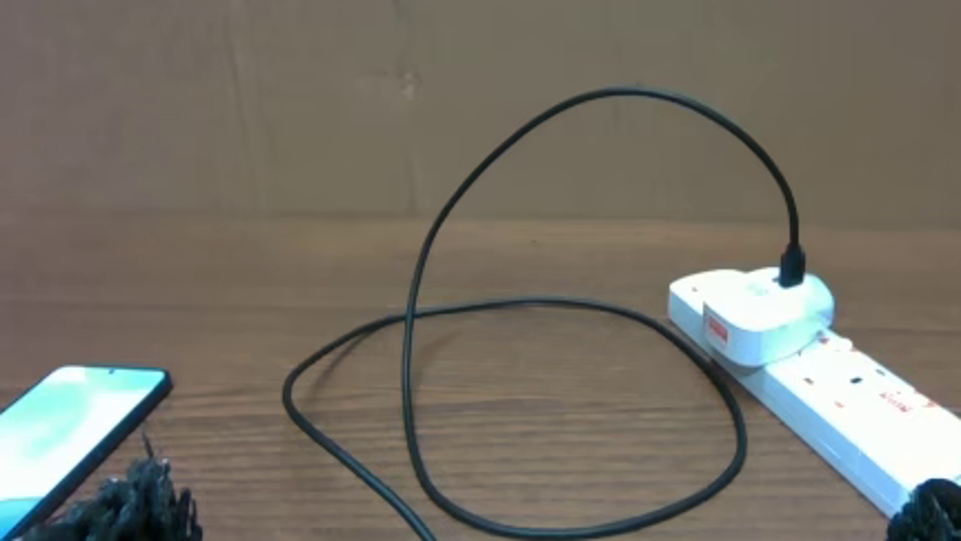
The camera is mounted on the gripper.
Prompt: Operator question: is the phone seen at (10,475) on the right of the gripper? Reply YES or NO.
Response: NO

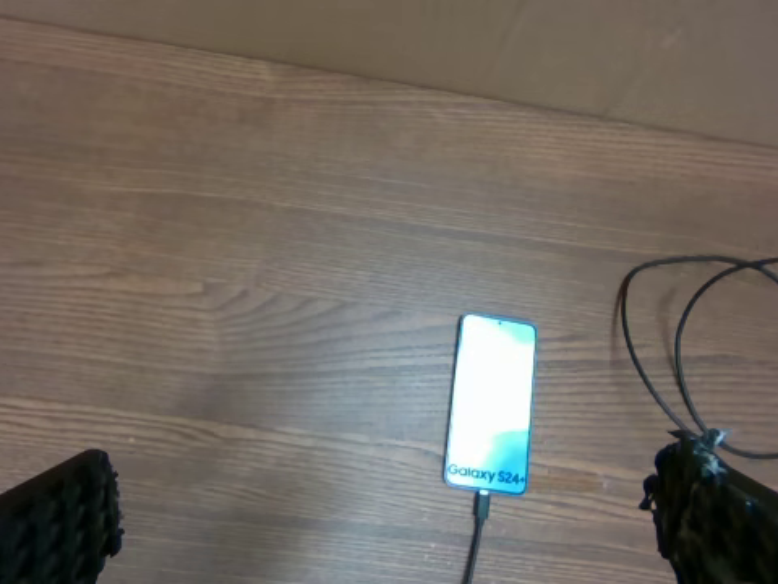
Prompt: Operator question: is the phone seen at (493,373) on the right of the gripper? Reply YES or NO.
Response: YES

